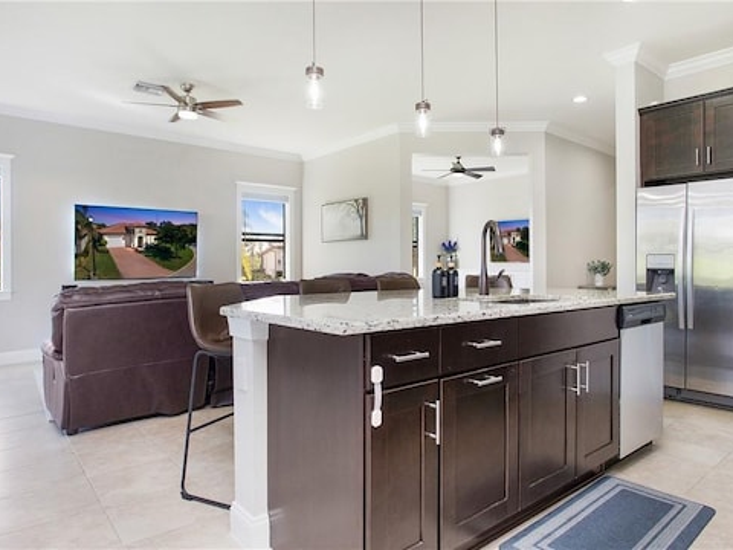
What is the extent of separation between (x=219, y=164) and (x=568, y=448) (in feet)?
20.0

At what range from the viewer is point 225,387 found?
3.64 metres

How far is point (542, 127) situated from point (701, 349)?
3.25 m

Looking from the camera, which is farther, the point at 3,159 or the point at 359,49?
the point at 3,159

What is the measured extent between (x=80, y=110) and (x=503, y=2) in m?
4.77

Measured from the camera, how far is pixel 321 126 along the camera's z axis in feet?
19.5

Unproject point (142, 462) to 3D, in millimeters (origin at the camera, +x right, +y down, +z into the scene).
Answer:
(-1247, 1044, 2626)

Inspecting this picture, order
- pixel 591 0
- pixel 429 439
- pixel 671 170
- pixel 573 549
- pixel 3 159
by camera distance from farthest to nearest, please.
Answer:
pixel 3 159 > pixel 671 170 > pixel 591 0 > pixel 573 549 > pixel 429 439

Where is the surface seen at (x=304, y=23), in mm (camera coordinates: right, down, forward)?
(-454, -1856, 3447)

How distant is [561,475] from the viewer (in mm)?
2018

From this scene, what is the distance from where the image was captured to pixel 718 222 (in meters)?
3.40

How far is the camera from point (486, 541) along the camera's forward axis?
1772 millimetres

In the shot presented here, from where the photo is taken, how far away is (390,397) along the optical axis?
54.6 inches

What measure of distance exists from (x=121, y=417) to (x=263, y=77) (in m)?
3.19

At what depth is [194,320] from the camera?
8.02 ft

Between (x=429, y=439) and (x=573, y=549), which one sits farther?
(x=573, y=549)

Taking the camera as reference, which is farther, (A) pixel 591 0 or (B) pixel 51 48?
(B) pixel 51 48

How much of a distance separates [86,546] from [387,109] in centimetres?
471

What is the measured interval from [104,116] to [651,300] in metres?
5.96

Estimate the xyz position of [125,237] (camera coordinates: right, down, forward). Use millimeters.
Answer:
(-3049, -476, 5974)

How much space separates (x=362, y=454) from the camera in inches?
53.2

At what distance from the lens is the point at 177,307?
11.2ft

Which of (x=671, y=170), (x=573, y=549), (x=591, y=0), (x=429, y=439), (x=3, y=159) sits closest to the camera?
(x=429, y=439)
